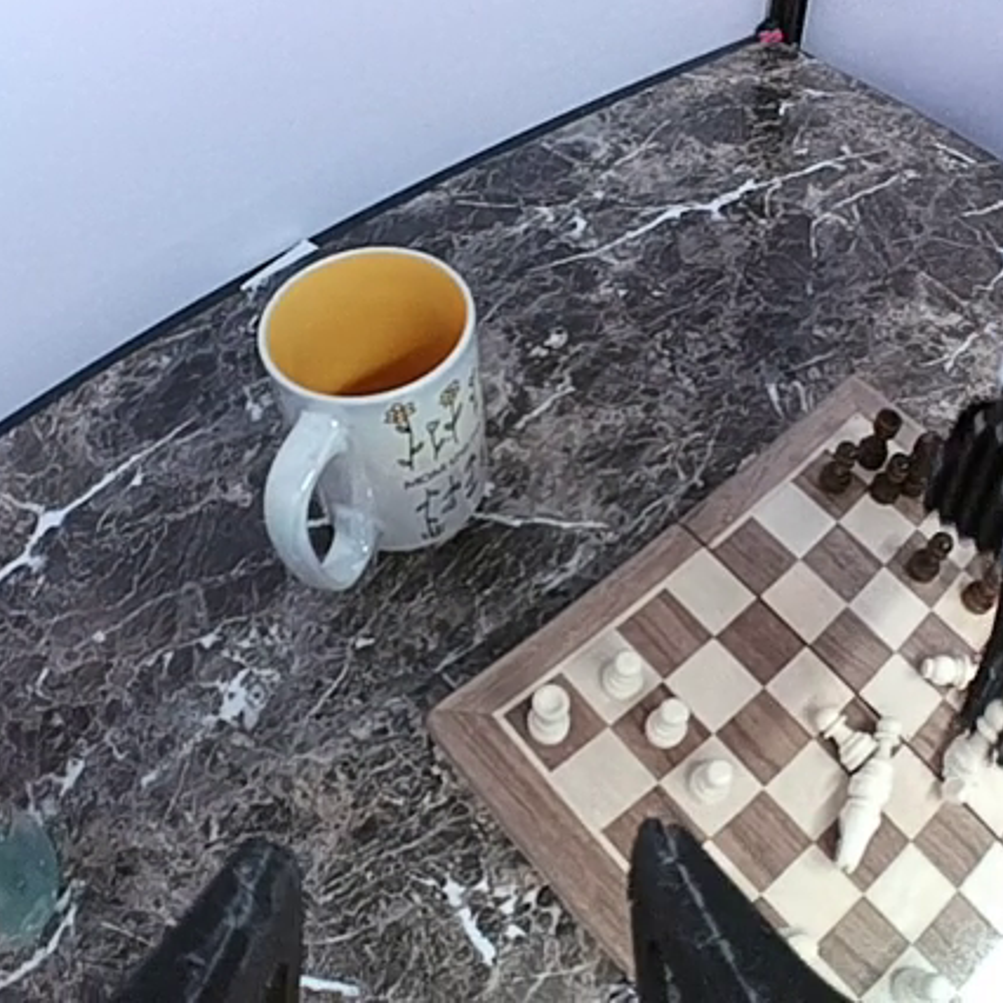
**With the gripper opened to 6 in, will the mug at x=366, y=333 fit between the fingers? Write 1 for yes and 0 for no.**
1

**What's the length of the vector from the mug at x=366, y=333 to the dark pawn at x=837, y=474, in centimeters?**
roughly 22.9 cm

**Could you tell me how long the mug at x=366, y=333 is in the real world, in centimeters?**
roughly 13.4 cm

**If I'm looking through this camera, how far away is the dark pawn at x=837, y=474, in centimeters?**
roughly 35.0 cm

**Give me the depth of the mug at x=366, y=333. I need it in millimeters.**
roughly 363 mm

